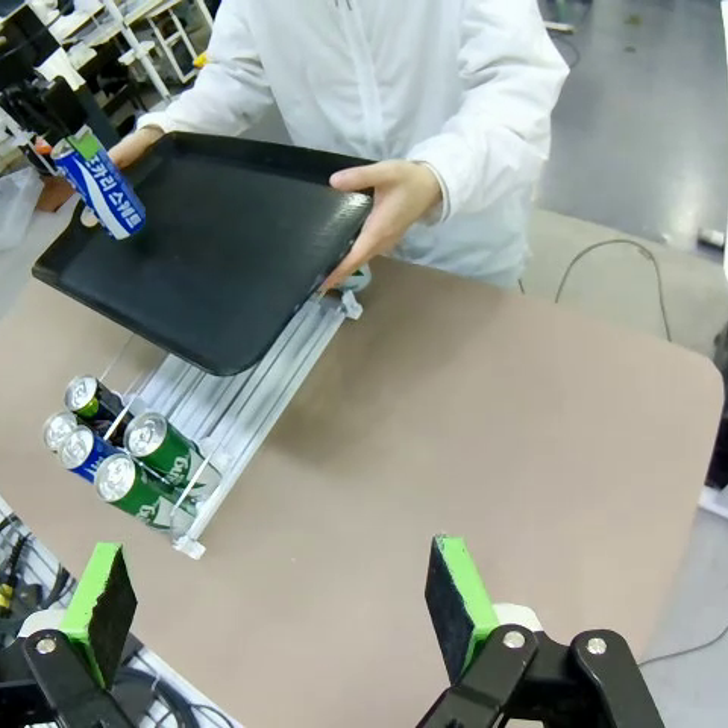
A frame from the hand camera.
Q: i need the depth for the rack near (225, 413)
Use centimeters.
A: About 69.9 centimeters.
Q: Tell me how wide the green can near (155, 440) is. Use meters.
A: I'd estimate 0.047 meters.
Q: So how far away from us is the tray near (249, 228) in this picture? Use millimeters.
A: Maybe 591 millimeters.
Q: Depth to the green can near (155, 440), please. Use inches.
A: 21.3 inches.
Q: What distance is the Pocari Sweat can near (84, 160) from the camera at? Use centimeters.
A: About 50.8 centimeters from the camera.
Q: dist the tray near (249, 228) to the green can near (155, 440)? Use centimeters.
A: 24.9 centimeters
